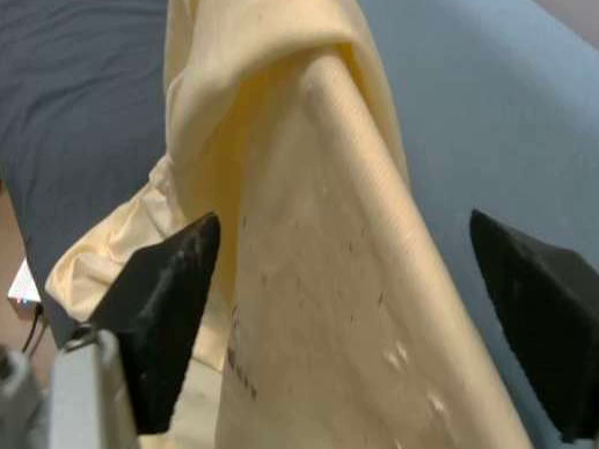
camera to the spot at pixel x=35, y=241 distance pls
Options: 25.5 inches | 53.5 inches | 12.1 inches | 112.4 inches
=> 25.5 inches
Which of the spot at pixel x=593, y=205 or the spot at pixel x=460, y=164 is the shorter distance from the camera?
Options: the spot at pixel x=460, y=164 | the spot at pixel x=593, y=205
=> the spot at pixel x=593, y=205
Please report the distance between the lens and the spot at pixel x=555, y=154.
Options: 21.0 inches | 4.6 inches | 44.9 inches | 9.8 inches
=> 21.0 inches
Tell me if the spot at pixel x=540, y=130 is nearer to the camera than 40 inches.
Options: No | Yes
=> Yes
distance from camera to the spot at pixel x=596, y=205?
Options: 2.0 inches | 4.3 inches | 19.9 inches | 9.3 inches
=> 19.9 inches
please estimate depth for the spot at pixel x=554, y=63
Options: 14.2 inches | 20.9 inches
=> 20.9 inches
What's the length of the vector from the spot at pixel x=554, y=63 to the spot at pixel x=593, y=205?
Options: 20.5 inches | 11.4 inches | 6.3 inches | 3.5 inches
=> 6.3 inches
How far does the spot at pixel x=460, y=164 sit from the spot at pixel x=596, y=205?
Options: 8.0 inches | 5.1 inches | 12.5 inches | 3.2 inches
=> 8.0 inches
